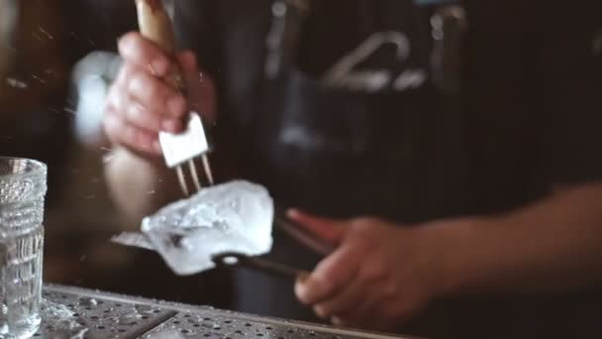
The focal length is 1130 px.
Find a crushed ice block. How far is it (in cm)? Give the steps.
Location: (212, 226)
Endpoints: (150, 243), (273, 208)
Apparent size = √((273 − 150)² + (243 − 208)²) = 128 px
True size ≈ 7.8 cm
Distance from the camera = focal length × true size ÷ apparent size = 1130 × 7.8 ÷ 128 = 68.9 cm
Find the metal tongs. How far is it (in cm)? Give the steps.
Location: (272, 265)
Endpoints: (217, 266), (333, 244)
Apparent size = √((333 − 217)² + (266 − 244)²) = 118 px
True size ≈ 8.7 cm
Distance from the camera = focal length × true size ÷ apparent size = 1130 × 8.7 ÷ 118 = 83.3 cm
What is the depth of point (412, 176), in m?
0.997
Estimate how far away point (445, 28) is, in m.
0.970
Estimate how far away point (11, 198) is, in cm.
63.9
